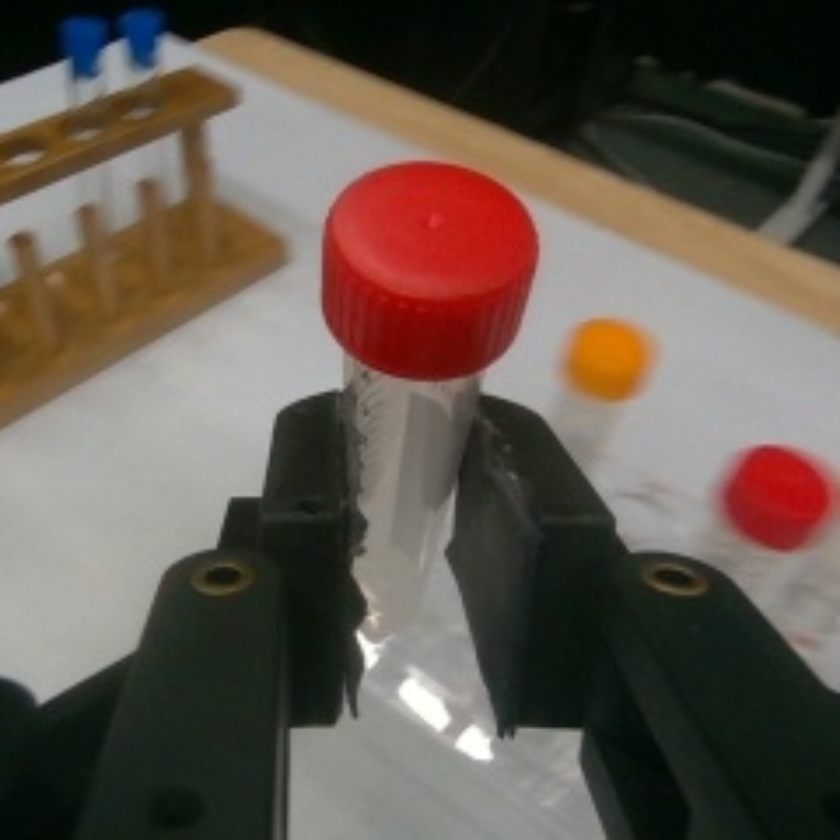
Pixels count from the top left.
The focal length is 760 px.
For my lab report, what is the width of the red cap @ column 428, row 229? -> 1.5 cm
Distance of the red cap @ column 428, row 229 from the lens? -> 5.8 cm
